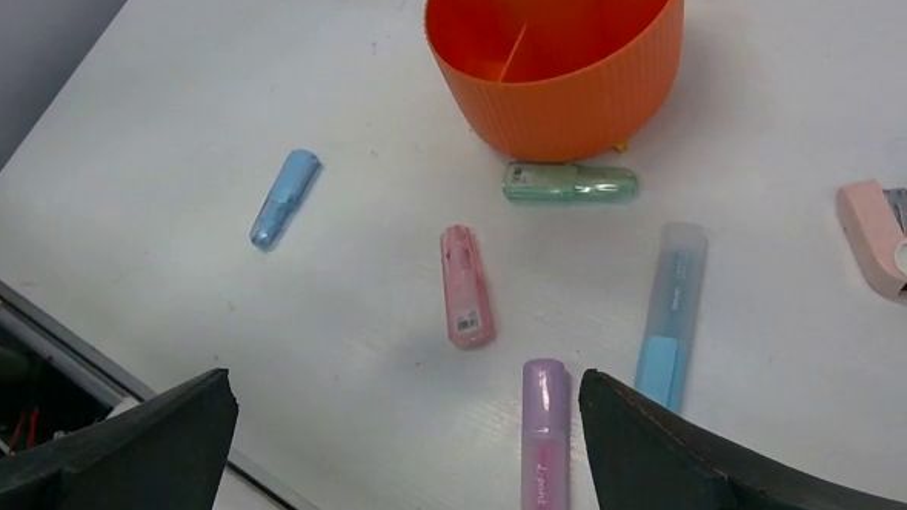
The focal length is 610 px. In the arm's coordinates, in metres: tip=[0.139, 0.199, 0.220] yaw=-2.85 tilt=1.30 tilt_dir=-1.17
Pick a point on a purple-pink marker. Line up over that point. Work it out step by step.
Purple-pink marker: pixel (546, 472)
Spot straight below the gripper: (555, 485)
Error right in the image: about -0.004 m
Error up in the image: about 0.007 m
Image right, in the arm's axes = (cos(yaw), sin(yaw)) = (cos(-2.85), sin(-2.85)) = (-0.958, -0.287)
Image up, in the arm's axes = (-sin(yaw), cos(yaw)) = (0.287, -0.958)
Move = error right * image right + error up * image up = -0.004 * (-0.958, -0.287) + 0.007 * (0.287, -0.958) = (0.006, -0.006) m
New position = tip + move = (0.139, 0.199) + (0.006, -0.006) = (0.145, 0.193) m
Length of the move = sqrt(0.006^2 + (-0.006)^2) = 0.008 m
Already lined up (within 0.02 m)? 0.008 < 0.02, so yes
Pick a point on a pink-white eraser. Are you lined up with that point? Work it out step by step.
Pink-white eraser: pixel (877, 238)
Spot straight below the gripper: (555, 485)
Error right in the image: about 0.172 m
Error up in the image: about 0.110 m
Image right, in the arm's axes = (cos(yaw), sin(yaw)) = (cos(-2.85), sin(-2.85)) = (-0.958, -0.287)
Image up, in the arm's axes = (-sin(yaw), cos(yaw)) = (0.287, -0.958)
Move = error right * image right + error up * image up = 0.172 * (-0.958, -0.287) + 0.110 * (0.287, -0.958) = (-0.133, -0.155) m
New position = tip + move = (0.139, 0.199) + (-0.133, -0.155) = (0.006, 0.044) m
Length of the move = sqrt((-0.133)^2 + (-0.155)^2) = 0.204 m
Lined up (within 0.02 m)? 0.204 >= 0.02, so no
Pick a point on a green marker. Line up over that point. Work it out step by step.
Green marker: pixel (569, 182)
Spot straight below the gripper: (555, 485)
Error right in the image: about 0.023 m
Error up in the image: about 0.185 m
Image right, in the arm's axes = (cos(yaw), sin(yaw)) = (cos(-2.85), sin(-2.85)) = (-0.958, -0.287)
Image up, in the arm's axes = (-sin(yaw), cos(yaw)) = (0.287, -0.958)
Move = error right * image right + error up * image up = 0.023 * (-0.958, -0.287) + 0.185 * (0.287, -0.958) = (0.031, -0.184) m
New position = tip + move = (0.139, 0.199) + (0.031, -0.184) = (0.170, 0.015) m
Length of the move = sqrt(0.031^2 + (-0.184)^2) = 0.187 m
Already lined up (within 0.02 m)? 0.187 >= 0.02, so no
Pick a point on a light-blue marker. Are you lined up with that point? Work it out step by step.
Light-blue marker: pixel (672, 318)
Spot straight below the gripper: (555, 485)
Error right in the image: about 0.070 m
Error up in the image: about 0.084 m
Image right, in the arm's axes = (cos(yaw), sin(yaw)) = (cos(-2.85), sin(-2.85)) = (-0.958, -0.287)
Image up, in the arm's axes = (-sin(yaw), cos(yaw)) = (0.287, -0.958)
Move = error right * image right + error up * image up = 0.070 * (-0.958, -0.287) + 0.084 * (0.287, -0.958) = (-0.043, -0.101) m
New position = tip + move = (0.139, 0.199) + (-0.043, -0.101) = (0.096, 0.098) m
Length of the move = sqrt((-0.043)^2 + (-0.101)^2) = 0.110 m
Lined up (within 0.02 m)? 0.110 >= 0.02, so no
